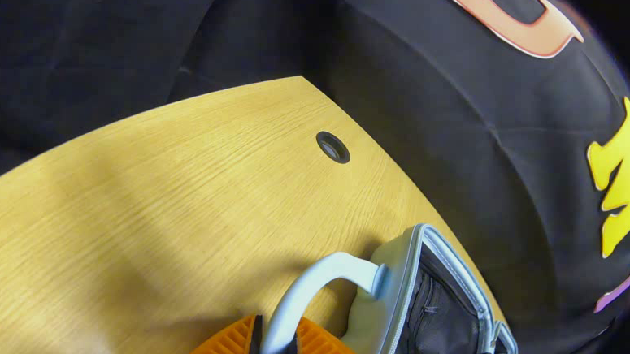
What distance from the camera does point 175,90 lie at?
1.464ft

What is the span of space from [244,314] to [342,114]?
0.353 m

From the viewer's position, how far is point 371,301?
15.9 centimetres

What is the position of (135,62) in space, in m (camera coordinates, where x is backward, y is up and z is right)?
(-0.321, 0.240, -0.291)

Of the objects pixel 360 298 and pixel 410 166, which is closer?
pixel 360 298

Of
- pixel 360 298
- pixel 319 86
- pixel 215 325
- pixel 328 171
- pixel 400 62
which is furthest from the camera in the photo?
pixel 319 86

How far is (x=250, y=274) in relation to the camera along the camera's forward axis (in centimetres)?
14.7

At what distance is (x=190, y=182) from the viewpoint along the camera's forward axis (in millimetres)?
159

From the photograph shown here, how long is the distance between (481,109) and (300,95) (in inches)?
10.98

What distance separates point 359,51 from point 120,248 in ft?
1.316

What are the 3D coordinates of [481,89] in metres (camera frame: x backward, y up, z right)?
(-0.311, 0.158, 0.256)

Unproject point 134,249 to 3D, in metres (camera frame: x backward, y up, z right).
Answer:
(-0.108, -0.042, -0.096)

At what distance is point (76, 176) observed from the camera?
10.4 centimetres

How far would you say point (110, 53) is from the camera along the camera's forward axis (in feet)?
0.880

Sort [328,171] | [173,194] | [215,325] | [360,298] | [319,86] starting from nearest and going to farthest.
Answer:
[215,325] → [173,194] → [360,298] → [328,171] → [319,86]

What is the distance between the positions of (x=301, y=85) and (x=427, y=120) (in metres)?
0.203

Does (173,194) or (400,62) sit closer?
(173,194)

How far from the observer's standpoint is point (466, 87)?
12.61 inches

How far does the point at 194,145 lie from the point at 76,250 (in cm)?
12.2

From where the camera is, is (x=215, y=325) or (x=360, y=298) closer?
(x=215, y=325)

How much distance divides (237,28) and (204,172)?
0.354 m

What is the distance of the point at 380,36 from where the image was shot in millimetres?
327

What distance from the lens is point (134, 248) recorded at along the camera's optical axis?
109 mm
